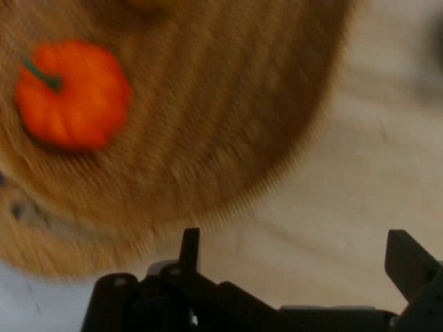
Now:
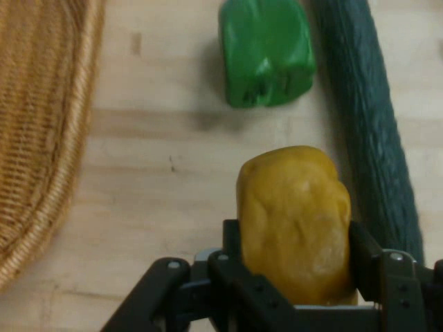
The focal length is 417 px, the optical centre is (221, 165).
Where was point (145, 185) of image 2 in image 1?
[351, 141]
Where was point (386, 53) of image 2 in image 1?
out of view
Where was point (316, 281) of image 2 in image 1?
out of view
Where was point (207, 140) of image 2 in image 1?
[422, 112]
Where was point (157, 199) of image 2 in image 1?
[361, 157]
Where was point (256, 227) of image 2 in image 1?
out of view
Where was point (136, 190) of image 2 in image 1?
[341, 143]
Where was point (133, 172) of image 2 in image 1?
[342, 126]
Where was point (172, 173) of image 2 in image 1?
[380, 135]
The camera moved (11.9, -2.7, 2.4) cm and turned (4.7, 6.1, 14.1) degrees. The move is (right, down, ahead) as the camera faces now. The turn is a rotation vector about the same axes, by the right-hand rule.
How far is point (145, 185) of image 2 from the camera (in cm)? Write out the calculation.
Match in image 1: (351, 141)
Lens distortion: small
Without the rotation = (351, 141) rotated by (-4.7, -6.1, -14.1) degrees = (298, 150)
Disparity in x = 298 - 145 = 153 px
Pixels from centre = 298 - 221 = 77 px
Depth = (focal length * move right - pixels from centre * move ahead) / disparity = (417 * 11.9 - 77 * 2.4) / 153 = (4962.3 - 184.8) / 153 = 4777.5 / 153 = 31.2 cm
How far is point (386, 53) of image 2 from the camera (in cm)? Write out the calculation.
Match in image 1: out of view, so can't triangulate
Depth by eye ~ 32.5 cm
